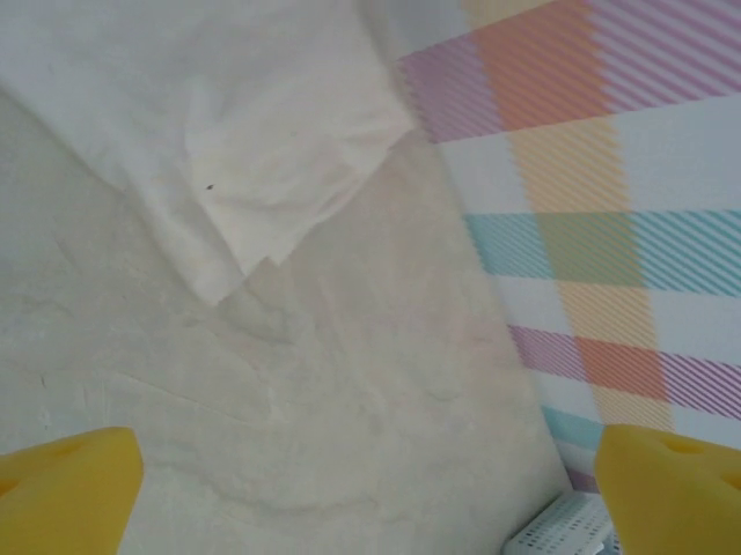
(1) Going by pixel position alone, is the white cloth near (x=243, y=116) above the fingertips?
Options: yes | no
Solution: yes
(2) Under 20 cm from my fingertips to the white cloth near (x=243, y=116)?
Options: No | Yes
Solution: No
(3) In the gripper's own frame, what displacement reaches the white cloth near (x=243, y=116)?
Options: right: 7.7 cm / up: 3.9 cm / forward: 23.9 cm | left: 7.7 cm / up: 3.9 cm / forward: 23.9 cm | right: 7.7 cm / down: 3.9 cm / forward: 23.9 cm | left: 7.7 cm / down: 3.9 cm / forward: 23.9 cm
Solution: left: 7.7 cm / up: 3.9 cm / forward: 23.9 cm
